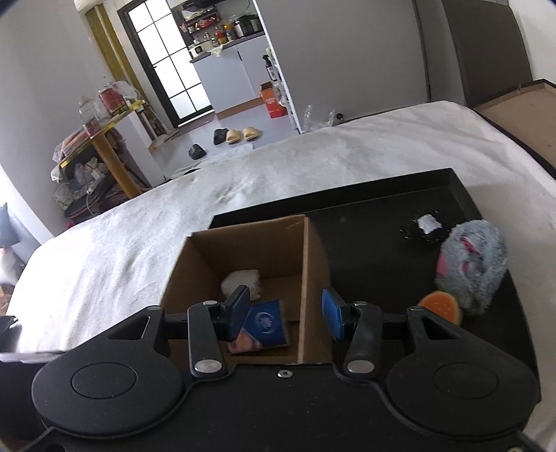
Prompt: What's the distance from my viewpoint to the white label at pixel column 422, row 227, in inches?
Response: I'd estimate 11.1 inches.

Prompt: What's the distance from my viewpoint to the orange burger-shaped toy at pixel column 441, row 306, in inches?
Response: I'd estimate 7.6 inches.

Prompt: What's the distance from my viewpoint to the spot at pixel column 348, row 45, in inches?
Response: I'd estimate 43.6 inches.

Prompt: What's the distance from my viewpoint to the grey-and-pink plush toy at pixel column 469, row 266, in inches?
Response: I'd estimate 7.5 inches.

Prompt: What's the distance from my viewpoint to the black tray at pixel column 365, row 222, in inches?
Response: I'd estimate 13.4 inches.

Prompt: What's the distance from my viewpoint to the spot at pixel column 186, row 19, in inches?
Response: I'd estimate 74.5 inches.

